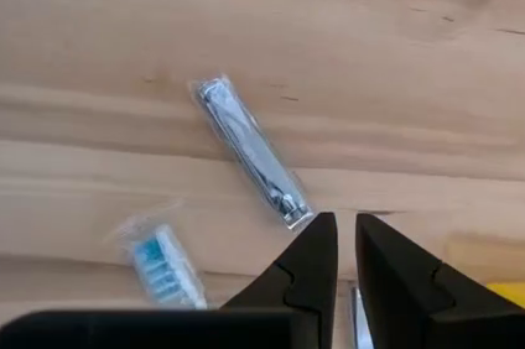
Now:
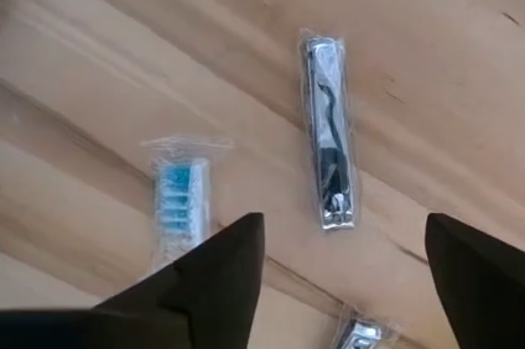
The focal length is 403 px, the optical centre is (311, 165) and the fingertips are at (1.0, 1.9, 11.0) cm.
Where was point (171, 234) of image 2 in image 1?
[168, 301]
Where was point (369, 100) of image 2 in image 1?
[272, 110]
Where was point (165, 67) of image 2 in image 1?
[93, 168]
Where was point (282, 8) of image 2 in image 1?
[165, 74]
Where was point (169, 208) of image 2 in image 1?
[155, 280]
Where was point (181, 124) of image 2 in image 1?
[129, 207]
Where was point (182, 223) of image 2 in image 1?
[174, 286]
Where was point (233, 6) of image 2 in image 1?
[124, 93]
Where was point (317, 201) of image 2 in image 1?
[273, 210]
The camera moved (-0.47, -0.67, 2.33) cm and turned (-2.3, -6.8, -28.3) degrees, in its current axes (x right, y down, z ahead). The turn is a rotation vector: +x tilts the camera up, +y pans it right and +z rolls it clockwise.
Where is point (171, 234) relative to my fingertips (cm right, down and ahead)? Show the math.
Match in image 1: (168, 301)
Lens distortion: small
Without the rotation = (168, 301) rotated by (2.3, 6.8, 28.3) degrees = (179, 210)
Disparity in y = 210 − 234 = -24 px
Pixels from centre = 210 − 165 = 45 px
Depth = (focal length × move down − pixels from centre × move ahead) / disparity = (403 × (-0.67) − 45 × 2.33) / (-24) = (-270.01 − 104.85) / (-24) = -374.86 / (-24) = 15.6 cm
Right of the camera = (x − centre x) × depth / focal length = (171 − 311) × 15.6 / 403 = -5.4 cm
Down from the camera = (y − centre y) × depth / focal length = (234 − 165) × 15.6 / 403 = 2.7 cm
Offset = (right, down, depth) − fingertips = (-5.4, 2.7, 15.6) − (1.0, 1.9, 11.0) = (-6.4, 0.8, 4.6) cm
Would the fingertips close on that exact spot? no
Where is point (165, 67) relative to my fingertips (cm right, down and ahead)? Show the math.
Match in image 1: (93, 168)
Lens distortion: small, but the point shifts too little to triangulate reliably
Depth ≈ 15.3 cm
Right of the camera = (x − centre x) × depth / focal length = (165 − 311) × 15.3 / 403 = -5.5 cm
Down from the camera = (y − centre y) × depth / focal length = (67 − 165) × 15.3 / 403 = -3.7 cm
Offset = (right, down, depth) − fingertips = (-5.5, -3.7, 15.3) − (1.0, 1.9, 11.0) = (-6.5, -5.6, 4.3) cm
Would the fingertips close on that exact spot? no
